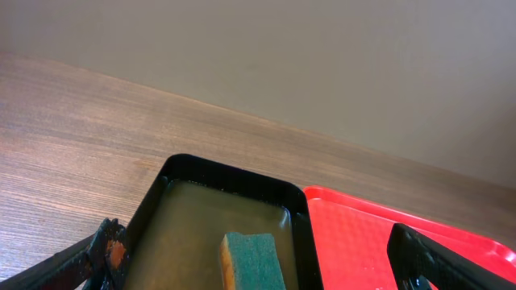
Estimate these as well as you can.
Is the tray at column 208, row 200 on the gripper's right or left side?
left
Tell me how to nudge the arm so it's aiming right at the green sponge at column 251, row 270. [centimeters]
0.6 cm left; 13.8 cm down
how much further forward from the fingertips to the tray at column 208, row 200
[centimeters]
~20.3 cm
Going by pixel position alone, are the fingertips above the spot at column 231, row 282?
yes
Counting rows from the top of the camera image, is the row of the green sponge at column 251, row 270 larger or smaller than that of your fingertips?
larger
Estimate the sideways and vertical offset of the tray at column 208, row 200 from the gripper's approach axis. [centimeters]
6.5 cm left; 14.1 cm down
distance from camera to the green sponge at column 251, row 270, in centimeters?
~24.2 cm
